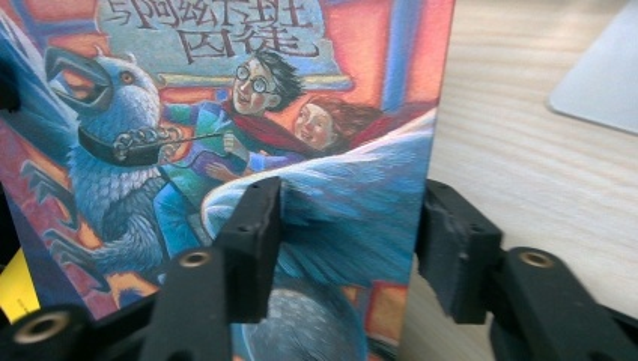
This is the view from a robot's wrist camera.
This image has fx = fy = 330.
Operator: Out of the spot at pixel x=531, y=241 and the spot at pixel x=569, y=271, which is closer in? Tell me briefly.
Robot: The spot at pixel x=569, y=271 is nearer.
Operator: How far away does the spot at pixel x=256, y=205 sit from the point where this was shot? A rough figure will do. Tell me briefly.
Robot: The depth is 84 millimetres.
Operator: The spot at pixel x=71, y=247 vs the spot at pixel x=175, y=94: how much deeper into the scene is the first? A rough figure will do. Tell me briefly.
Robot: About 40 millimetres.
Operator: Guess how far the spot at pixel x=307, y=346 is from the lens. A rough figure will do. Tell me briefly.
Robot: Estimated at 108 millimetres.
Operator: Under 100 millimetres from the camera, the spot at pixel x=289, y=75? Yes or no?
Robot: yes
